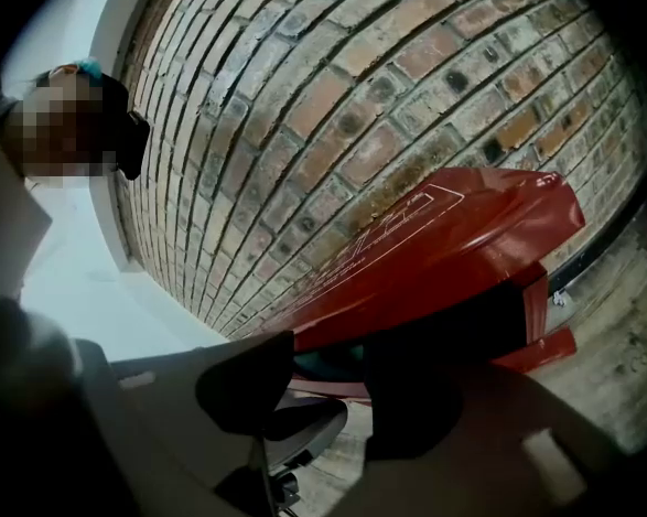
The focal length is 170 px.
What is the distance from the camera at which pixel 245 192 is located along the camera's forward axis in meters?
0.318

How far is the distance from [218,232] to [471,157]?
1.864 feet

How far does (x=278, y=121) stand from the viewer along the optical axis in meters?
0.222

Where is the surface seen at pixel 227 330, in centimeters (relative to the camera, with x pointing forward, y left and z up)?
(89.9, 58.7, -44.1)

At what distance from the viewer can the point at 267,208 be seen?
1.079 feet

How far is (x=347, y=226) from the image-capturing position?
308mm

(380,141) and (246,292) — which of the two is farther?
(246,292)

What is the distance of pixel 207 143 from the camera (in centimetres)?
26.6

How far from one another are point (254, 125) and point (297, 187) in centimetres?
14.0

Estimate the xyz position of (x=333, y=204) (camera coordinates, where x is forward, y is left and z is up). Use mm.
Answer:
(289, -18, 97)

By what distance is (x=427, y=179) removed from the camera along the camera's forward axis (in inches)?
8.66

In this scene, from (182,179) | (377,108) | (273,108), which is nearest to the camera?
(377,108)

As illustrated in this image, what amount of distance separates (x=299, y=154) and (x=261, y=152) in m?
0.074

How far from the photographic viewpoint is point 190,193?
35.5 centimetres

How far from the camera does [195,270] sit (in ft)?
1.888

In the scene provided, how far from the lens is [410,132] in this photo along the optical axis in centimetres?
18.8

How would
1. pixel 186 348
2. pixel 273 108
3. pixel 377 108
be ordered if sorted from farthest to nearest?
1. pixel 186 348
2. pixel 273 108
3. pixel 377 108

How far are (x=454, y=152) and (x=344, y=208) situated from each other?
0.204 m

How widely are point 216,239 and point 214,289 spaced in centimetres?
29.6

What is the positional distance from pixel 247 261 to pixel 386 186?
396 millimetres

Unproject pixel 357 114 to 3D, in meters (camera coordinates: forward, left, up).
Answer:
(0.192, -0.049, 0.210)

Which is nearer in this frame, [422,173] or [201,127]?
[422,173]

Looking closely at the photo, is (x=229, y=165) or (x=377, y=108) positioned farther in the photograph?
(x=229, y=165)
